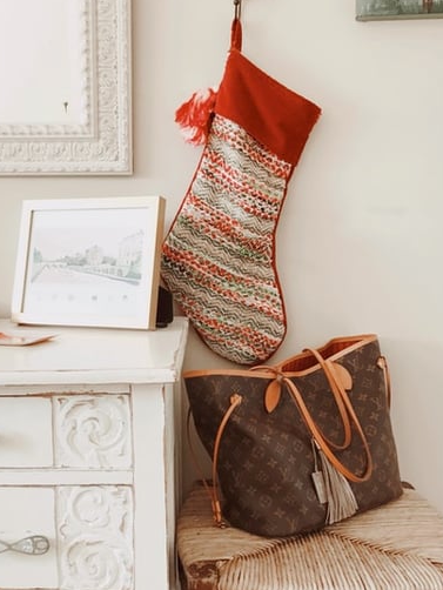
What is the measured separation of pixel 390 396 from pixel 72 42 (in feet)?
3.37

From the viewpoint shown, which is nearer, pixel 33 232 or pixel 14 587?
pixel 14 587

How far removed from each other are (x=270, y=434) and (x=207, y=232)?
464 mm

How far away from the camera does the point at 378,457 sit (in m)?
1.52

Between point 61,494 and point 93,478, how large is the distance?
0.06 meters

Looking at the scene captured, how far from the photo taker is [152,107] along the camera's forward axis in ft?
5.50

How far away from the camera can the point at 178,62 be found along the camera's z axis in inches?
65.7

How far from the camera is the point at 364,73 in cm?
167

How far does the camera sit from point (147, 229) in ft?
4.97

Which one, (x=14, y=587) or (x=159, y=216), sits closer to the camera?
(x=14, y=587)

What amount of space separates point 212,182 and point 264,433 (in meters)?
0.55

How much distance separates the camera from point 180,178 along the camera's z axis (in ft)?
5.57

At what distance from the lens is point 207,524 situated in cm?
145

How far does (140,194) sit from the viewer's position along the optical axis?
1699 millimetres

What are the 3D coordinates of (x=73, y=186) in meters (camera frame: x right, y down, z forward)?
(-0.33, -0.24, 1.69)

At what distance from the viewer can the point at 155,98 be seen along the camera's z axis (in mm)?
1676

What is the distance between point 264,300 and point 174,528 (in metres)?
0.52

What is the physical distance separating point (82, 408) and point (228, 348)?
532 millimetres

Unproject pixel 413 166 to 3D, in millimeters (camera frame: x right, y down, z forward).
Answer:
(411, -277, 1696)

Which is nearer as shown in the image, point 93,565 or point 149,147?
point 93,565

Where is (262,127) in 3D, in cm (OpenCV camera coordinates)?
(9, -35, 163)
